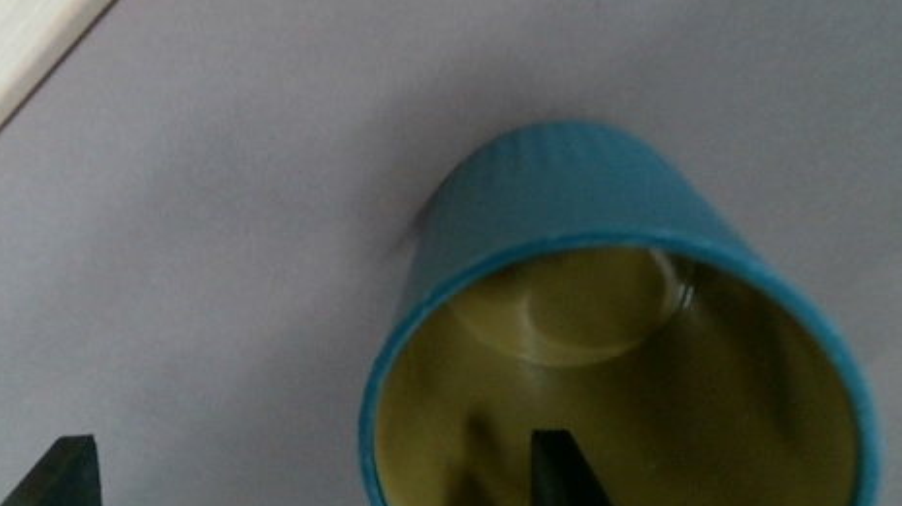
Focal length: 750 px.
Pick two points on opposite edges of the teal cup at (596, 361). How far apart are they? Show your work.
Actual span ≈ 8.3 cm
Opposite edges: (361, 412), (820, 314)
Apparent span = √((820 − 361)² + (412 − 314)²) = 469 px
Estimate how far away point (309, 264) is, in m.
0.225
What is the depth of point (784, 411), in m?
0.151
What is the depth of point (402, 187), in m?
0.213
